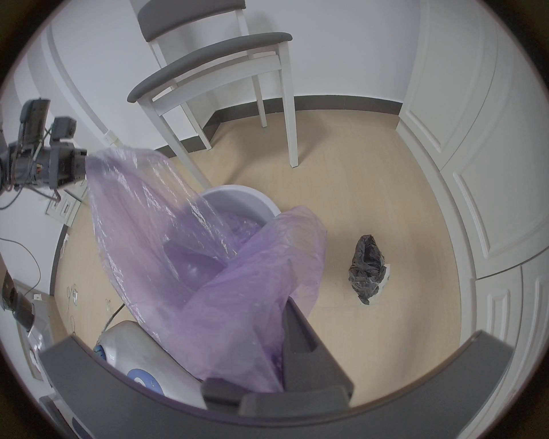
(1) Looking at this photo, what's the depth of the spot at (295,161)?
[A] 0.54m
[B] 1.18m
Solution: [A] 0.54m
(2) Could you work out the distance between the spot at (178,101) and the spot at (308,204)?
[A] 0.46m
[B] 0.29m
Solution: [A] 0.46m
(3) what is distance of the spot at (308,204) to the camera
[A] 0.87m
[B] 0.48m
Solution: [B] 0.48m
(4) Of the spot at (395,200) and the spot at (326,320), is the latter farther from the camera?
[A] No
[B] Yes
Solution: [A] No
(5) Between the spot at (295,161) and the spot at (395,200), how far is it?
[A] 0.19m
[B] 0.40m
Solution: [B] 0.40m
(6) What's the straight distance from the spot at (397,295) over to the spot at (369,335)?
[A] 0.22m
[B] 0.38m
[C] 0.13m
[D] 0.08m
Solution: [C] 0.13m
